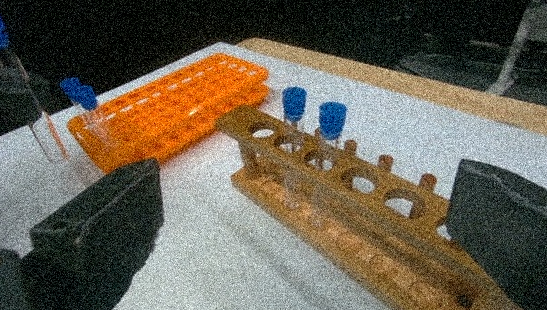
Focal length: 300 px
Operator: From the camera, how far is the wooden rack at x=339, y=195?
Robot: 17.9 centimeters.
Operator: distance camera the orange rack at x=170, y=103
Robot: 37.2 centimeters.
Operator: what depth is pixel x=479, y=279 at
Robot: 13.3 centimeters.
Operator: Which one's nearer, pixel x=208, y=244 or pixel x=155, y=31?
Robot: Pixel x=208, y=244.
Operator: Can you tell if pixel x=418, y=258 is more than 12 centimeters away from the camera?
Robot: Yes.
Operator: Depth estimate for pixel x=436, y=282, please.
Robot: 19.9 centimeters.
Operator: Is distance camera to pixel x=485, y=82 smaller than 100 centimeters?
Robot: No.
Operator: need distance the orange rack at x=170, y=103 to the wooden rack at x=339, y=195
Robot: 27.2 centimeters.
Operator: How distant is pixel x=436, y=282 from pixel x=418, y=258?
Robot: 1.8 centimeters.
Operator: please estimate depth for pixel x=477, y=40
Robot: 189.3 centimeters.
